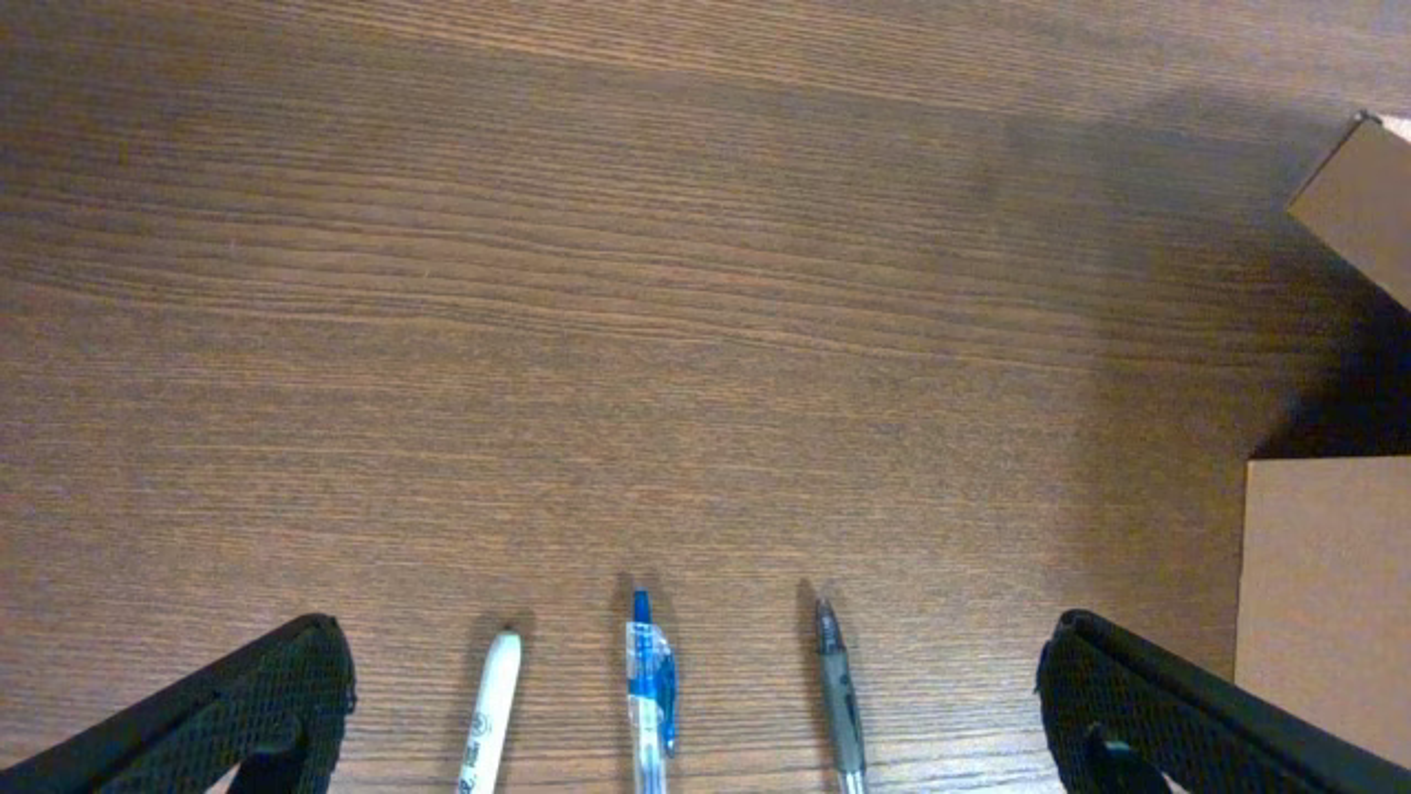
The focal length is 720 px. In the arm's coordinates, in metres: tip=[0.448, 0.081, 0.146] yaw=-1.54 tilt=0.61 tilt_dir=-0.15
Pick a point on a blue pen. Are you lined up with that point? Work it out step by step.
Blue pen: pixel (649, 651)
Spot straight below the gripper: (647, 559)
Offset right in the image ≈ 0.001 m
Offset up in the image ≈ -0.029 m
Image right, in the arm's axes = (cos(yaw), sin(yaw)) = (cos(-1.54), sin(-1.54)) = (0.031, -1.000)
Image up, in the arm's axes = (-sin(yaw), cos(yaw)) = (1.000, 0.031)
Move = offset right × image right + offset up × image up = 0.001 × (0.031, -1.000) + (-0.029) × (1.000, 0.031) = (-0.029, -0.002) m
New position = tip + move = (0.448, 0.081) + (-0.029, -0.002) = (0.419, 0.079) m
Distance to move = √((-0.029)² + (-0.002)²) = 0.029 m
Lined up (within 0.02 m)? 0.029 ≥ 0.02, so no
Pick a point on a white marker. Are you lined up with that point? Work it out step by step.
White marker: pixel (501, 660)
Spot straight below the gripper: (647, 559)
Offset right in the image ≈ -0.046 m
Offset up in the image ≈ -0.032 m
Image right, in the arm's axes = (cos(yaw), sin(yaw)) = (cos(-1.54), sin(-1.54)) = (0.031, -1.000)
Image up, in the arm's axes = (-sin(yaw), cos(yaw)) = (1.000, 0.031)
Move = offset right × image right + offset up × image up = -0.046 × (0.031, -1.000) + (-0.032) × (1.000, 0.031) = (-0.033, 0.045) m
New position = tip + move = (0.448, 0.081) + (-0.033, 0.045) = (0.415, 0.126) m
Distance to move = √((-0.033)² + 0.045²) = 0.056 m
Lined up (within 0.02 m)? 0.056 ≥ 0.02, so no
